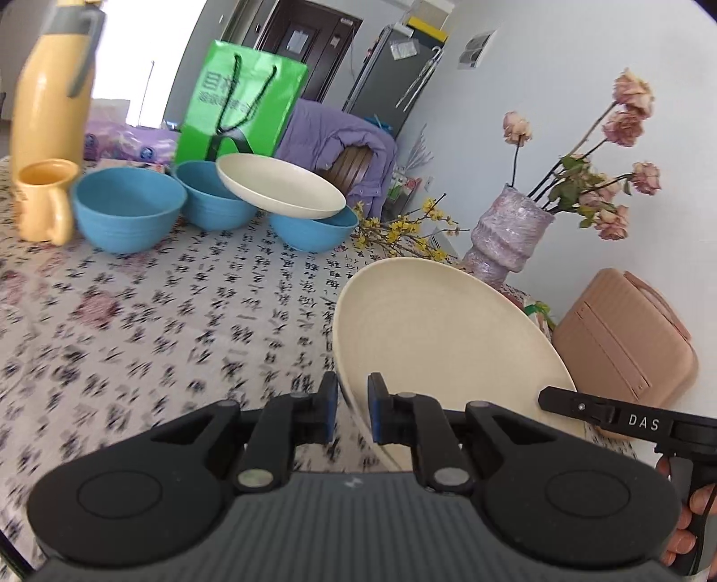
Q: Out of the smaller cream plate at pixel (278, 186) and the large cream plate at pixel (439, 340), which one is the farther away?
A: the smaller cream plate
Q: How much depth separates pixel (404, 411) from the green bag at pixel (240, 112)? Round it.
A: 0.36 metres
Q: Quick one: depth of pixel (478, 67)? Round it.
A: 1.64 metres
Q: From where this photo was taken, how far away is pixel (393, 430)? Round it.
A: 0.10 metres
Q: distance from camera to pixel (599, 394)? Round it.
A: 0.47 metres
